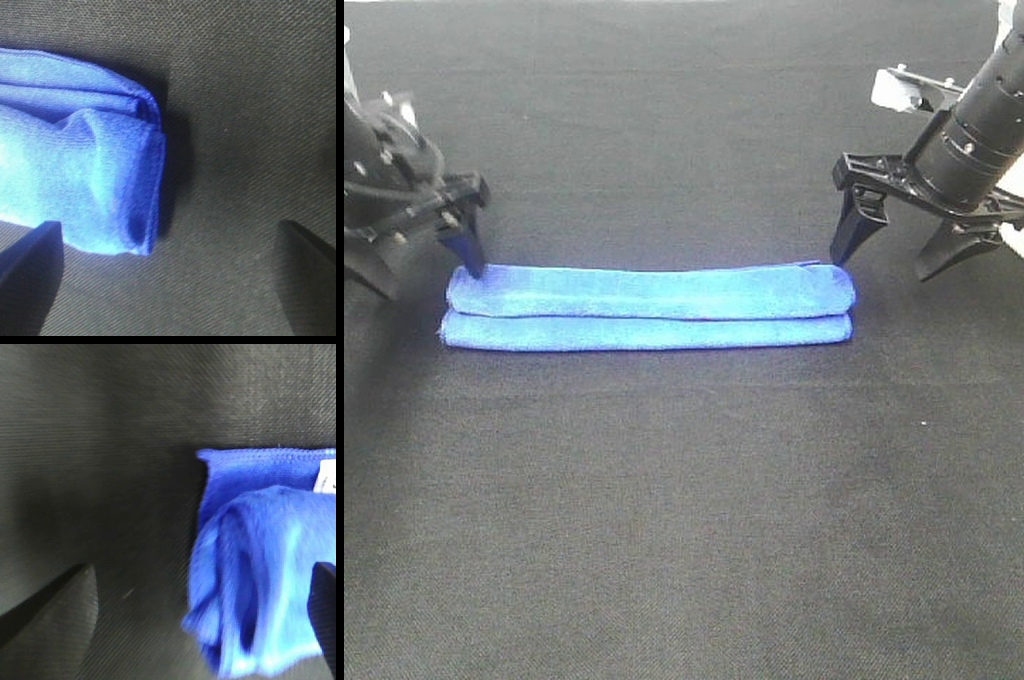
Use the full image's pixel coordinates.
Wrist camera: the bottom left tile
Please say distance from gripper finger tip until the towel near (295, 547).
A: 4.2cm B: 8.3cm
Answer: A
